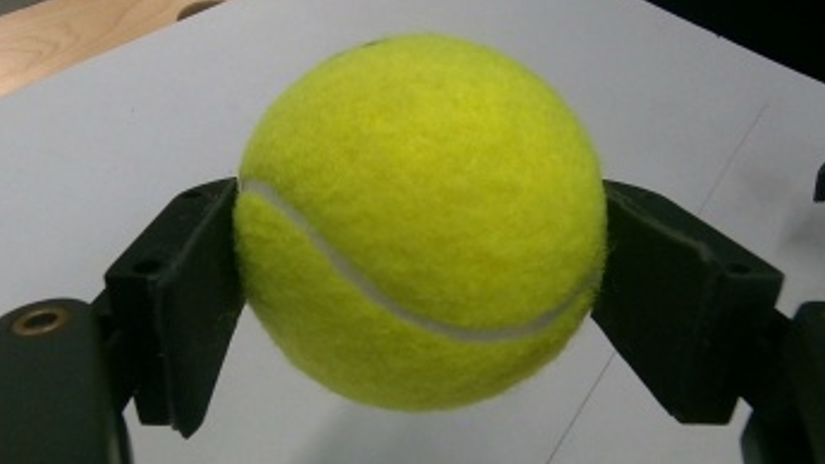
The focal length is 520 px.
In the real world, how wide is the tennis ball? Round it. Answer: 7cm.
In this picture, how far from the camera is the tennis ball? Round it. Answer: 8cm.
